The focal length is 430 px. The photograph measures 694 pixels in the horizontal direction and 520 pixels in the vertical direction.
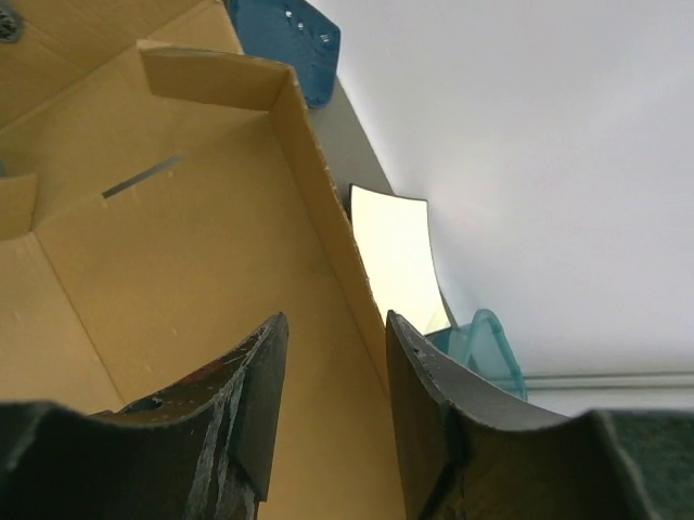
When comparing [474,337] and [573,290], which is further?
[573,290]

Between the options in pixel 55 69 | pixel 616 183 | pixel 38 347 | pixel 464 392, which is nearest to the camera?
pixel 464 392

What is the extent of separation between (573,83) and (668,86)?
0.100m

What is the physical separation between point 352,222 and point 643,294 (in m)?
0.458

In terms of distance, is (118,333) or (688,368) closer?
(118,333)

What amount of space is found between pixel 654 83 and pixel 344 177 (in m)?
0.385

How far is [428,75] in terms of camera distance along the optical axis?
23.26 inches

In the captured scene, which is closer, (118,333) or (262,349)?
(262,349)

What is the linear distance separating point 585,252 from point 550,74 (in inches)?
10.51

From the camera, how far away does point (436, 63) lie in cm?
57.8

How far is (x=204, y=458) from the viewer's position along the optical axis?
5.9 centimetres

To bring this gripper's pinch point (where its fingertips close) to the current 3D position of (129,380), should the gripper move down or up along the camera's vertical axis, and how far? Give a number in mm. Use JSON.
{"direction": "down", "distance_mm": 58}

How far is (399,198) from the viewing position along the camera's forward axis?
64.7cm

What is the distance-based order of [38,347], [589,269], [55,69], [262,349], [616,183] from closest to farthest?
1. [262,349]
2. [55,69]
3. [38,347]
4. [616,183]
5. [589,269]

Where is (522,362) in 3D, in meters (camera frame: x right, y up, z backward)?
(0.331, -0.187, -0.799)

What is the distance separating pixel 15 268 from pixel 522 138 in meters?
0.582

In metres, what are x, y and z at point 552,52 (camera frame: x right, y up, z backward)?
(0.253, 0.260, -0.518)

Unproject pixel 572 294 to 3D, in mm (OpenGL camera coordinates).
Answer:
(363, -49, -681)

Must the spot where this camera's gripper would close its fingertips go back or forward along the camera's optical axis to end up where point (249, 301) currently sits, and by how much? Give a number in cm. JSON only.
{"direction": "forward", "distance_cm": 12.9}

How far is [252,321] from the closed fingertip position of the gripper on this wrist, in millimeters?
144

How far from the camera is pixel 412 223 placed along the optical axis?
667 millimetres

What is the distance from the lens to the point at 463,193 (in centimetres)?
66.6

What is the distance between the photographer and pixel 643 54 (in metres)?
0.484

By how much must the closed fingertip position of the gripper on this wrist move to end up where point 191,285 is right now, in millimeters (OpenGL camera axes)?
(-97, 6, -126)

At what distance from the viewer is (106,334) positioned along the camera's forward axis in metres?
0.275

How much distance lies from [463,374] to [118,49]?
10.42 inches

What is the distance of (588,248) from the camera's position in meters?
0.630
